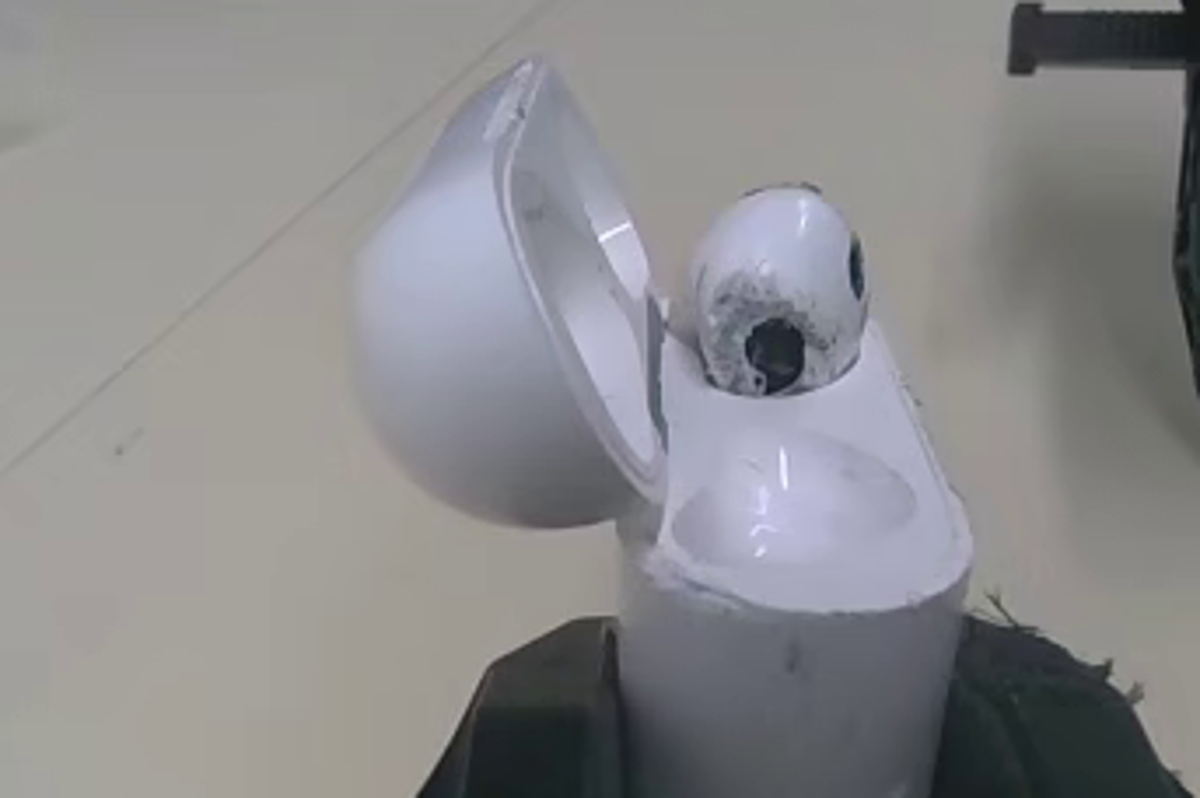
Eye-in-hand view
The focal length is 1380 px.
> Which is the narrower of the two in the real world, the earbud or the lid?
The earbud.
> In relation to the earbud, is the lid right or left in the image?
Left.
